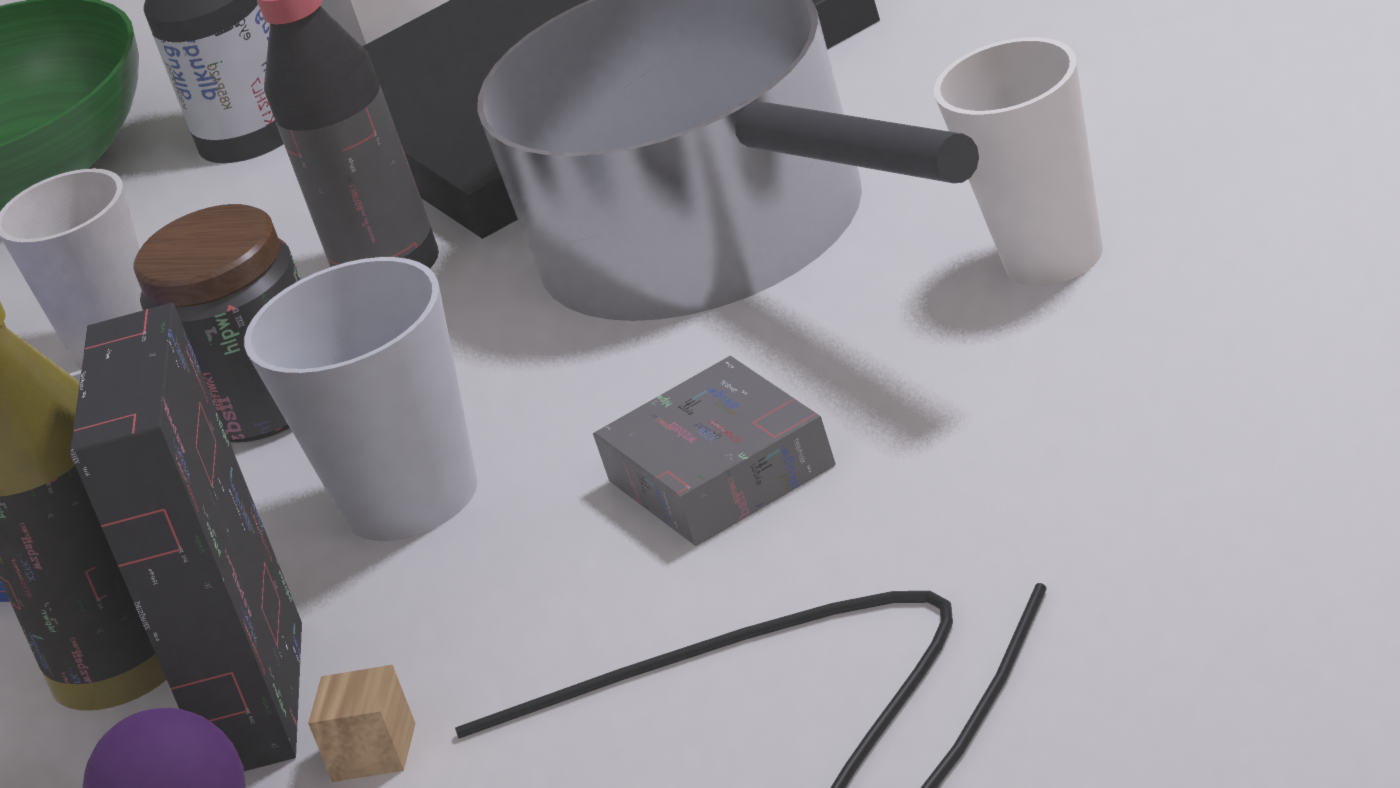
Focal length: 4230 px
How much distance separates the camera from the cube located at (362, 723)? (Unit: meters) Depth: 1.75 m.
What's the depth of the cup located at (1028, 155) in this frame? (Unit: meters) It's 1.90 m away.
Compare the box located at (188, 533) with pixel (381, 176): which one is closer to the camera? It looks like the box located at (188, 533) is nearer.
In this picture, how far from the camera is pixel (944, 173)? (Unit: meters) Its depth is about 1.83 m.
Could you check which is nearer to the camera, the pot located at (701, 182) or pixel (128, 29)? The pot located at (701, 182) sits closer.
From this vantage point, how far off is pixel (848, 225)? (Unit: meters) 2.04 m from the camera.
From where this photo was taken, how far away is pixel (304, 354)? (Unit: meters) The depth is 1.93 m.
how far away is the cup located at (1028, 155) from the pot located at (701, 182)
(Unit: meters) About 0.16 m, straight-line.
